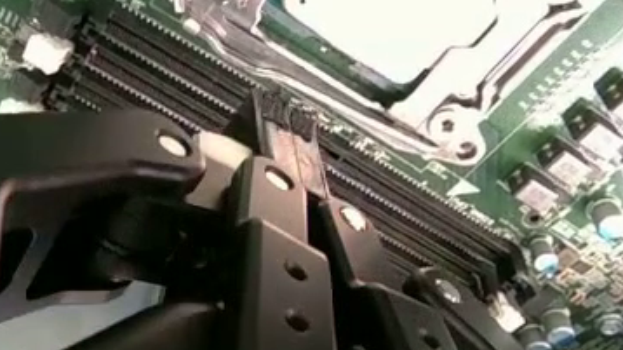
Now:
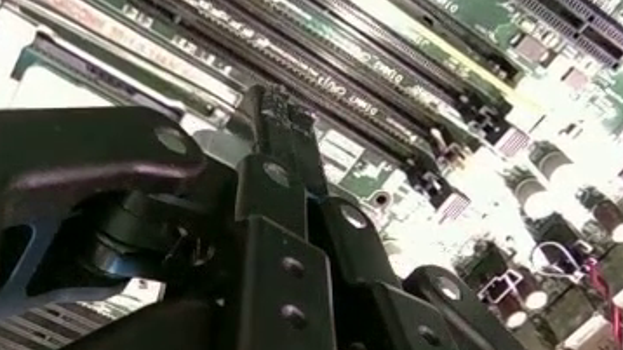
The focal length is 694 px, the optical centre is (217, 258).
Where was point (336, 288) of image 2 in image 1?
on the gripper
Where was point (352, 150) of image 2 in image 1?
out of view
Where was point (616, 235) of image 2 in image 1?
out of view
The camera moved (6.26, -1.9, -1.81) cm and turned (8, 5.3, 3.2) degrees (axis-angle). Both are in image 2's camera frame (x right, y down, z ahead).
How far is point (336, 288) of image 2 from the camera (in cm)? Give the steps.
In image 1: it moves with the camera, so can't triangulate
Depth ~ 11.5 cm
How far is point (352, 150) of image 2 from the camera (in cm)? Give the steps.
In image 1: out of view, so can't triangulate
Depth ~ 18.5 cm
